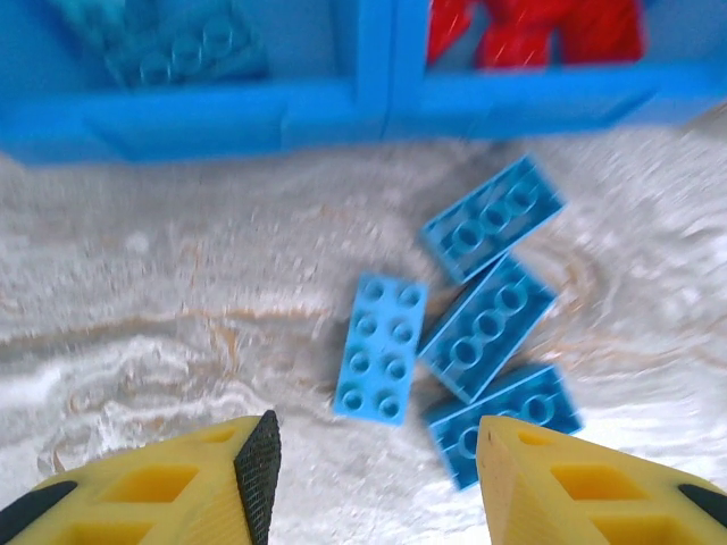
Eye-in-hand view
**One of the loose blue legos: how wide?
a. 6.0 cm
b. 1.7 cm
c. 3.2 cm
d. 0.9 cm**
c. 3.2 cm

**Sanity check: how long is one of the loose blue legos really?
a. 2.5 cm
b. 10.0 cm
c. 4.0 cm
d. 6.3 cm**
d. 6.3 cm

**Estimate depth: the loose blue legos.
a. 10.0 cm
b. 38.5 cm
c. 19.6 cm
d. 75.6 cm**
c. 19.6 cm

